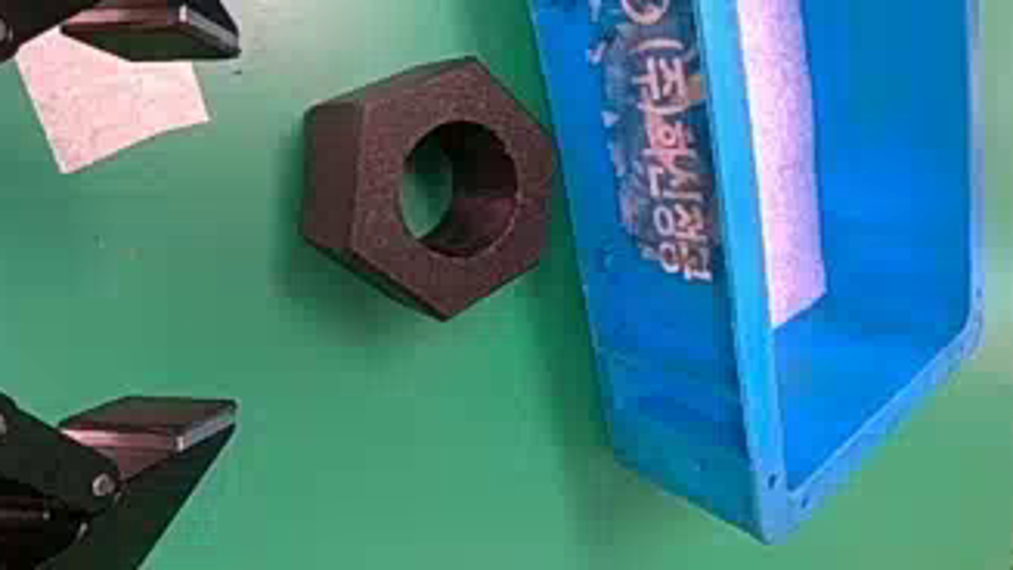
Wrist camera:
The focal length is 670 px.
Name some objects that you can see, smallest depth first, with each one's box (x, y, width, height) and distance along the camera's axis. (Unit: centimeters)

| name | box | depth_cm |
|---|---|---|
| white paper piece | [15, 31, 196, 142] | 21.9 |
| black hexagonal nut | [304, 59, 251, 260] | 26.7 |

